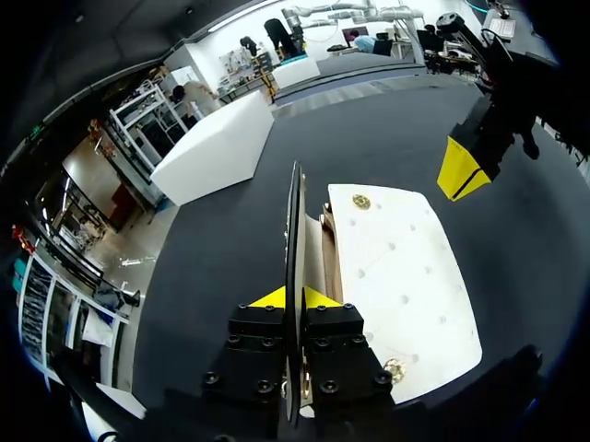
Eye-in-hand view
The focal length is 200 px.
- greater camera distance (the spot at pixel x=453, y=215, the spot at pixel x=402, y=345): The spot at pixel x=453, y=215
- depth excess of the spot at pixel x=155, y=154 over the spot at pixel x=315, y=178: 230.9 cm
- the spot at pixel x=169, y=257 camera distance: 41.5 cm
- lens-to-spot at pixel x=153, y=121 distance: 269.0 cm
- viewer distance to the spot at pixel x=362, y=134: 41.9 cm
- the spot at pixel x=153, y=121 / the spot at pixel x=362, y=134 distance: 406.5 cm
- Euclidean the spot at pixel x=402, y=345–the spot at pixel x=169, y=257: 50.5 cm
